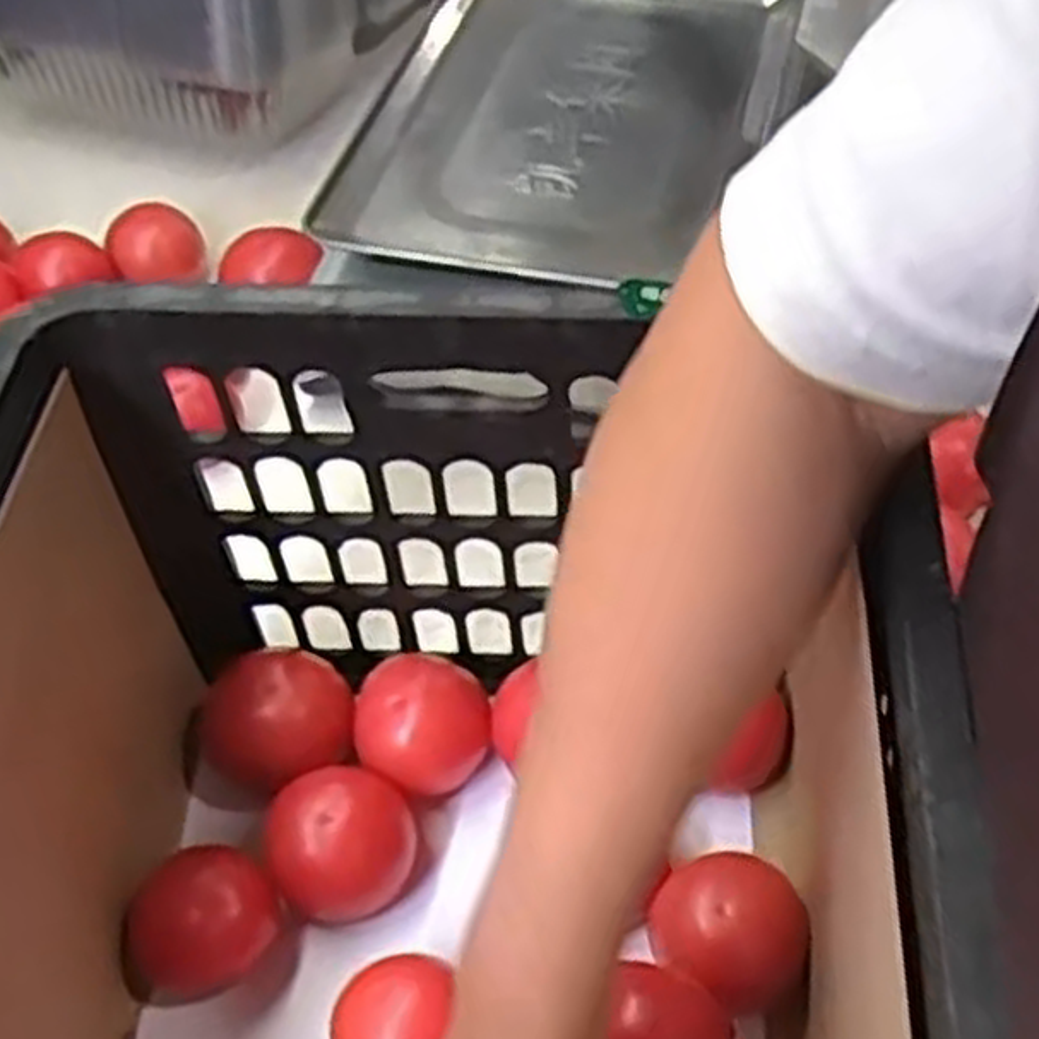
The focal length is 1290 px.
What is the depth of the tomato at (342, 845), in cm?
60.0
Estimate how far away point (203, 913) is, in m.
0.554
